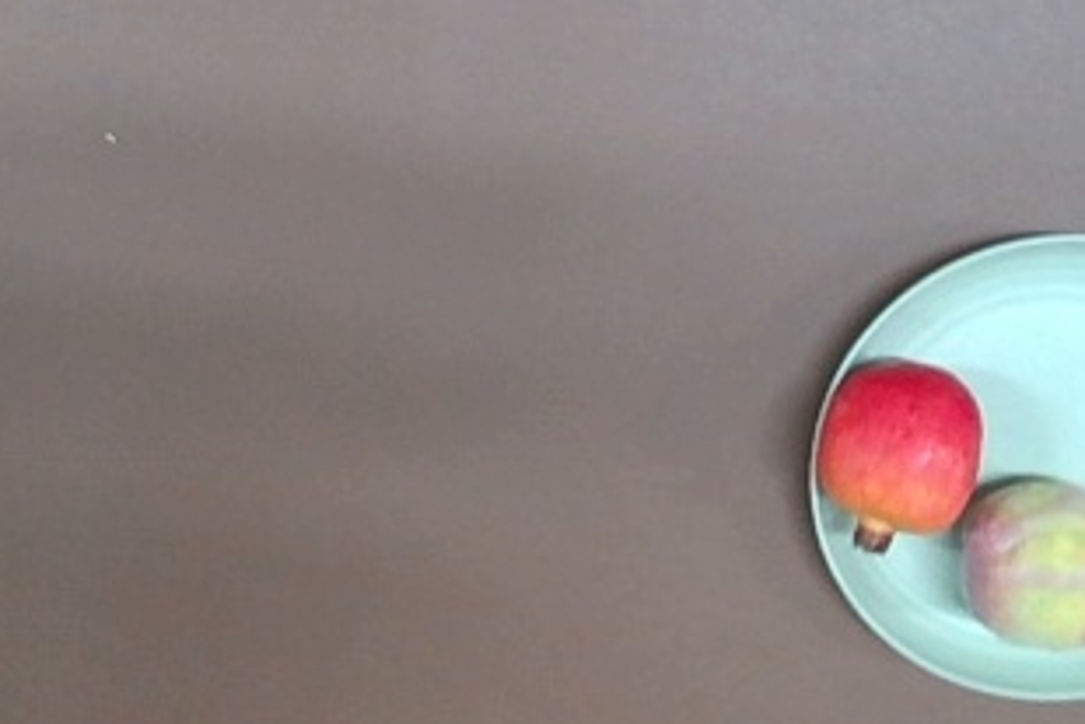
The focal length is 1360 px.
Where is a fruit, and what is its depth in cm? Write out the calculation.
Location: (904, 431)
Opposite edges: (899, 362), (899, 529)
Span in pixels = 529 − 362 = 167 px
Actual span ≈ 7.4 cm
Distance = focal length × actual span ÷ span in pixels = 1360 × 7.4 ÷ 167 = 60.3 cm
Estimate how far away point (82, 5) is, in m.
0.662
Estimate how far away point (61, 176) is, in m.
0.683
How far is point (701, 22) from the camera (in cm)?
62.5
